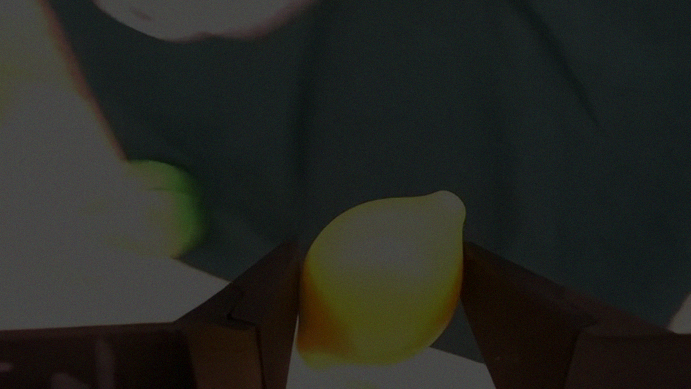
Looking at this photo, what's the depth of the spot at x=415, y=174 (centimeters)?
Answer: 18.0
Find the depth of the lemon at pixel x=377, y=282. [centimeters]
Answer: 8.4
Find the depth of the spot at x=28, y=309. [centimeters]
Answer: 25.0
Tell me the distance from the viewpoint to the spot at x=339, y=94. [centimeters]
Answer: 18.1
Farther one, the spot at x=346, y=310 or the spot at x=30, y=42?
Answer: spot at x=30, y=42
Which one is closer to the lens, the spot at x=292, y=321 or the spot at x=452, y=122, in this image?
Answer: spot at x=292, y=321
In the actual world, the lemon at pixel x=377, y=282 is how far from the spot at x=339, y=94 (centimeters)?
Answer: 12.2
